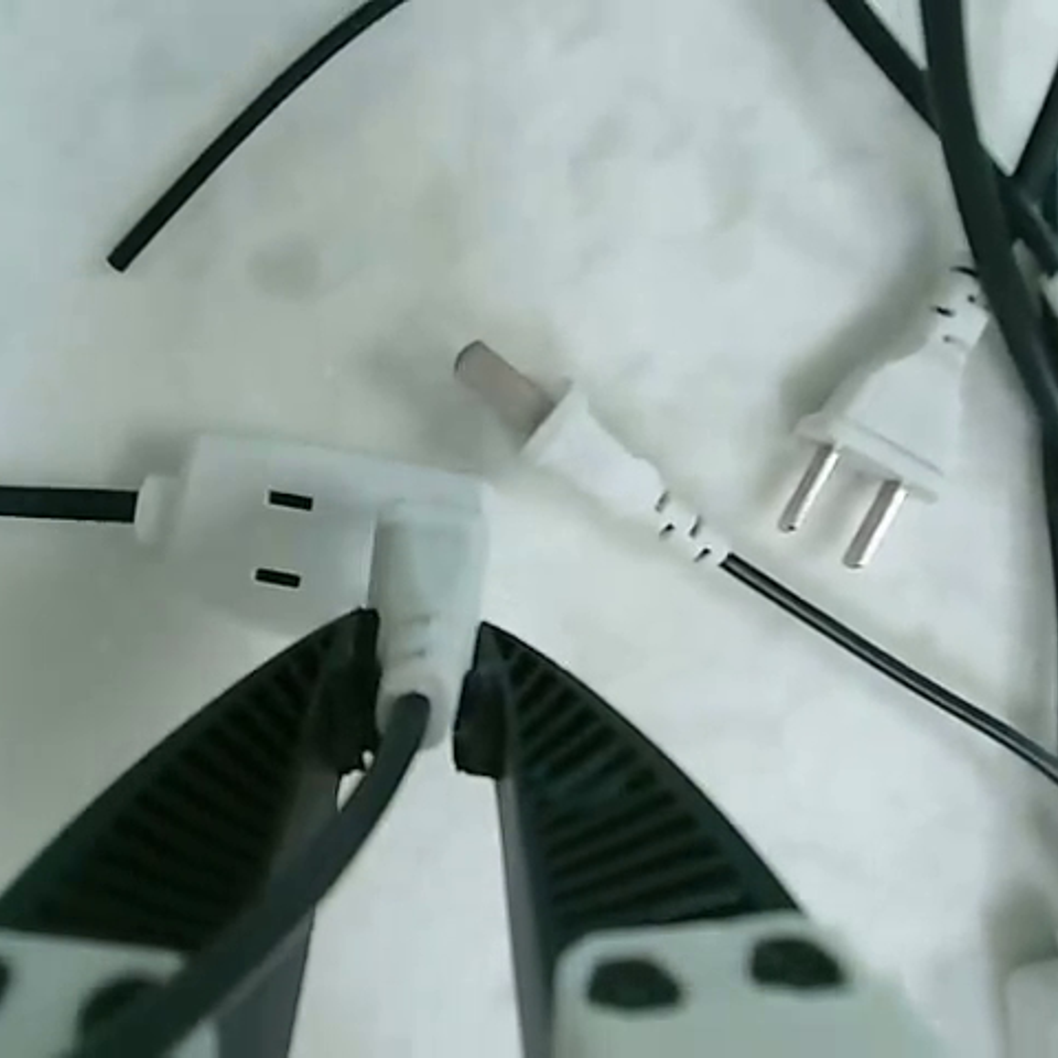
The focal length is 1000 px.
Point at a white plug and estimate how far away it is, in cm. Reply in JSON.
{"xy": [891, 419], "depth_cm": 16.0}
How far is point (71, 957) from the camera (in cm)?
7.3
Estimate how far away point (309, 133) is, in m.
0.169
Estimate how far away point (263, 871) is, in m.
0.089
